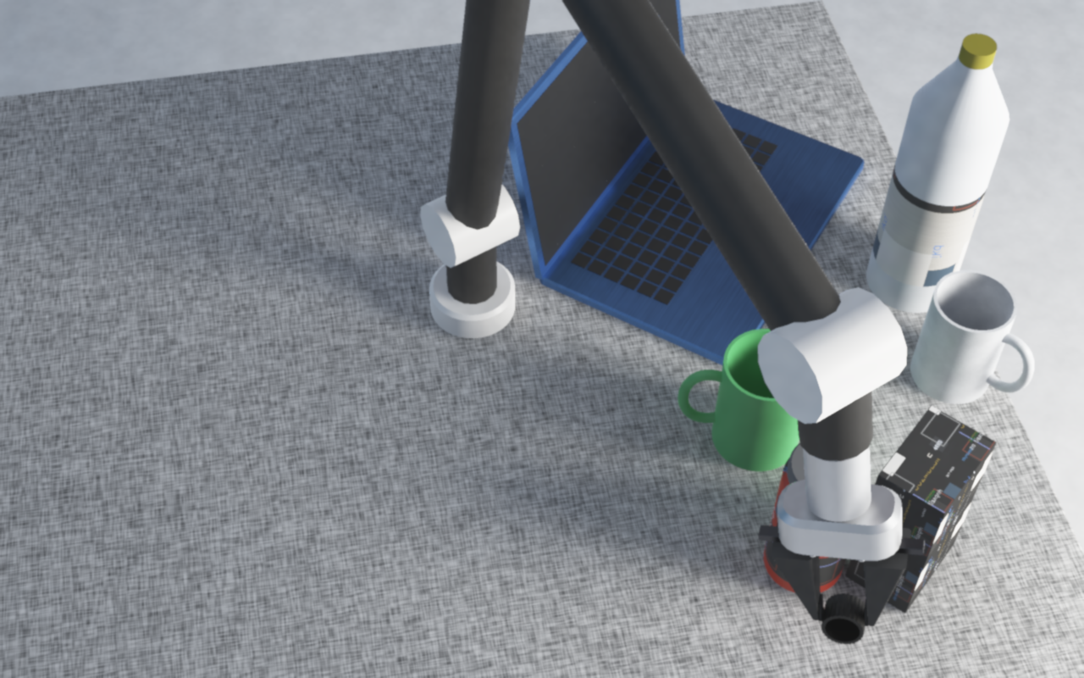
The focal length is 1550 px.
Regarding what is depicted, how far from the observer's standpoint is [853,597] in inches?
45.34

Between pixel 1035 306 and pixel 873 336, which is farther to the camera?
pixel 1035 306

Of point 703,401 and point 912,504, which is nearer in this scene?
point 912,504

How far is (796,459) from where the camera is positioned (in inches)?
49.70

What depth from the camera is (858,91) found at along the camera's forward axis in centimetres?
176.6

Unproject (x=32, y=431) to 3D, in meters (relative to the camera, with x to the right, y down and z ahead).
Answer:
(-0.479, 0.087, 1.457)

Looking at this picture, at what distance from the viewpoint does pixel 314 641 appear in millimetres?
1324

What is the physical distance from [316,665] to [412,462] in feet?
0.719

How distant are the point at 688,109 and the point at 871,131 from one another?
2.517ft

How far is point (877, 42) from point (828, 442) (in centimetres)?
210.5

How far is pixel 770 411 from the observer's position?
1365mm

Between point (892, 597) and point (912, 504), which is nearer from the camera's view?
point (912, 504)

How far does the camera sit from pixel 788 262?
99.0 centimetres

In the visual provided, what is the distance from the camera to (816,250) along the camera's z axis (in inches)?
63.49

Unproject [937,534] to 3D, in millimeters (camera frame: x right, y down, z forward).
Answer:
(317, 157, 1246)

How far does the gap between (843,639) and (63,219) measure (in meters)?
0.934

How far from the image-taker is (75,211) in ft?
5.364

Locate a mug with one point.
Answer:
(743, 414)
